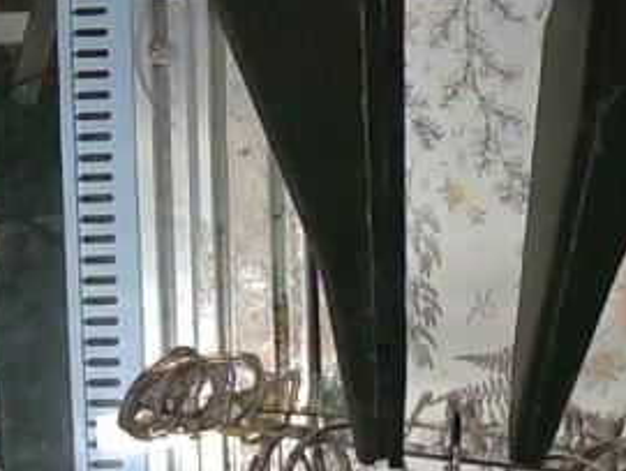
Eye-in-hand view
- Give me the depth of the spot at pixel (139, 368).
- 49.8cm
- Say whether the spot at pixel (481, 31) sits closer to the lens than the spot at pixel (347, 315) does.
- nope
- What's the distance between the spot at pixel (347, 315) and the spot at pixel (139, 368)?
- 39.6cm
- does the camera sit more than 30cm from the spot at pixel (446, 375)
- yep
- Which would the camera see as farther away: the spot at pixel (33, 449) or the spot at pixel (349, 93)?
- the spot at pixel (33, 449)
- Estimate how far from the lens the spot at pixel (192, 153) is.
- 50.6cm
